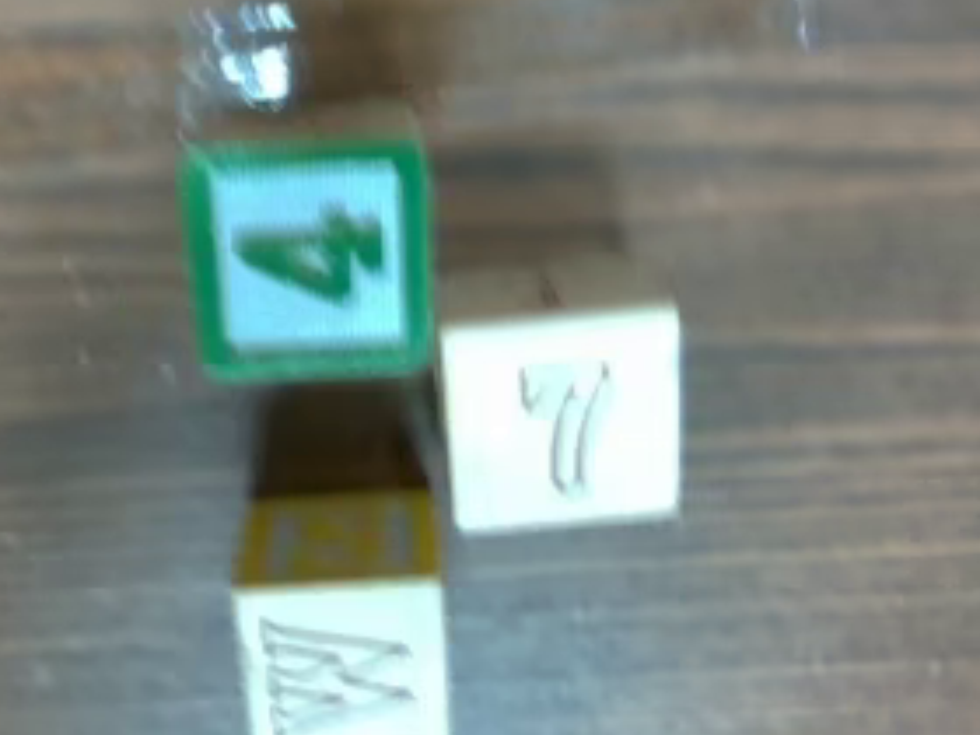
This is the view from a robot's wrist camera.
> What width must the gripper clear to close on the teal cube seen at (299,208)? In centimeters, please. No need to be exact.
Something like 3 cm.
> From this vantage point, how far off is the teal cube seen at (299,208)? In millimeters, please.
The camera is 138 mm from the teal cube seen at (299,208).
